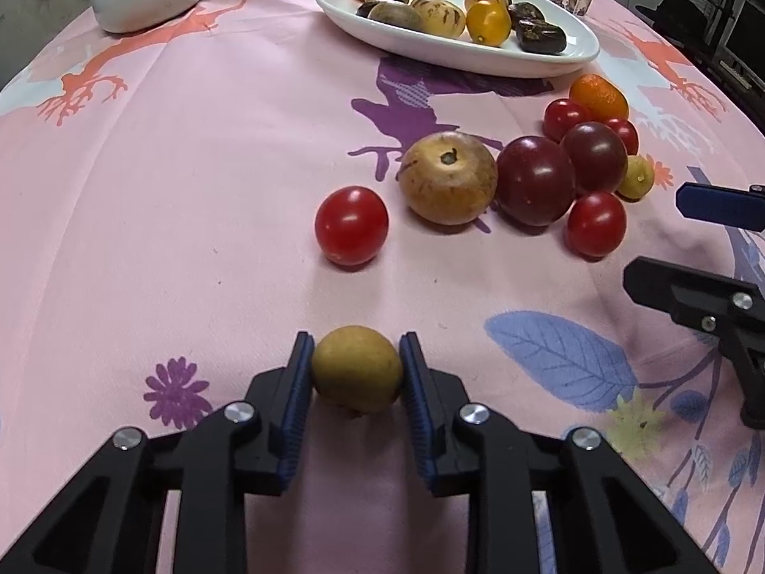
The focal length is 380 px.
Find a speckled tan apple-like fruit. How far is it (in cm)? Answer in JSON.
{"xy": [448, 177], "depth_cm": 14.0}
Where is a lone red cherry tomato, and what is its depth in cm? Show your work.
Location: (352, 225)
Endpoints: (336, 190), (368, 263)
Apparent size = √((368 − 336)² + (263 − 190)²) = 80 px
True size ≈ 2.9 cm
Depth = focal length × true size / apparent size = 380 × 2.9 / 80 = 13.8 cm
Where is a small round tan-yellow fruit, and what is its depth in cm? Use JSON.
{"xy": [357, 367], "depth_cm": 10.1}
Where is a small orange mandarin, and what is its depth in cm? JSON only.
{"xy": [598, 98], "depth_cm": 19.1}
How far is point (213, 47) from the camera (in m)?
0.259
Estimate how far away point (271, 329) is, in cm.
13.1
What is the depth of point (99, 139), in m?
0.191
